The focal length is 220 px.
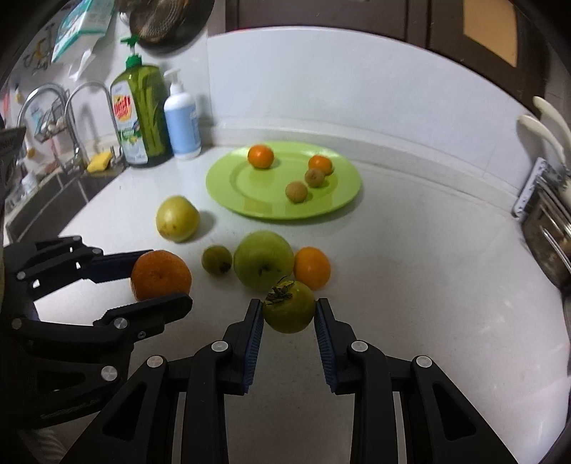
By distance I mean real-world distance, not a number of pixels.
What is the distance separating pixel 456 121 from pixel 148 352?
53.8 cm

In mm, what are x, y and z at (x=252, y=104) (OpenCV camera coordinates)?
(-68, -268, 353)

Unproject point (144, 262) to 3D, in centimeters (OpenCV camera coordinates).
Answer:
(-8.6, 1.0, 11.1)

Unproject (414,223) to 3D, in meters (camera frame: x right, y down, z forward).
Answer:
(0.168, -0.029, 0.260)

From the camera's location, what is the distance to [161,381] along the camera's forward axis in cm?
5.5

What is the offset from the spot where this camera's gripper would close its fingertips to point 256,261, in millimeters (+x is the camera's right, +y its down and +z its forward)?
(-25, -24, 33)

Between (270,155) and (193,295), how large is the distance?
0.229m

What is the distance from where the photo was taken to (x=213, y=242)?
227 millimetres

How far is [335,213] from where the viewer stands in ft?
0.868

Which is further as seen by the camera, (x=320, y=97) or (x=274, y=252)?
(x=320, y=97)

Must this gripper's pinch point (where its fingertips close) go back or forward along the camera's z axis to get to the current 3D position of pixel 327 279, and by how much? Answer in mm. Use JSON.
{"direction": "forward", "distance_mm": 50}

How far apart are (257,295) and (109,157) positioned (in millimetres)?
611

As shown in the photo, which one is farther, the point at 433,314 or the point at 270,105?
the point at 270,105

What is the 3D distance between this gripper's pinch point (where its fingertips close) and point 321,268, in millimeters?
57

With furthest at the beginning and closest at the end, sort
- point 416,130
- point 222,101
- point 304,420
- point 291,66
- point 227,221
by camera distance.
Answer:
1. point 222,101
2. point 416,130
3. point 291,66
4. point 227,221
5. point 304,420

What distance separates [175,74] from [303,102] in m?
0.239

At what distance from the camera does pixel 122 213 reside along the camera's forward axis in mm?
264

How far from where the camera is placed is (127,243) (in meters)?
0.222

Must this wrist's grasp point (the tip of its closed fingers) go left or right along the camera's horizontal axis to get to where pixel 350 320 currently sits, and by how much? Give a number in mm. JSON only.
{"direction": "right", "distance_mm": 51}

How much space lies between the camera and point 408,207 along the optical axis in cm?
28.2

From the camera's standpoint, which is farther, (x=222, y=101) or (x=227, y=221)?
(x=222, y=101)

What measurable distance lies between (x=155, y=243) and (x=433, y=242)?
1.118 feet

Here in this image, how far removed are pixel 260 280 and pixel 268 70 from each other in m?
0.361

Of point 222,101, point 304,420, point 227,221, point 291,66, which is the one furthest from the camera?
point 222,101

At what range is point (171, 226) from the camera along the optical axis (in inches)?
7.76

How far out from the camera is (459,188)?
33.6 cm

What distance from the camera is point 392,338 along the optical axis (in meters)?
0.158
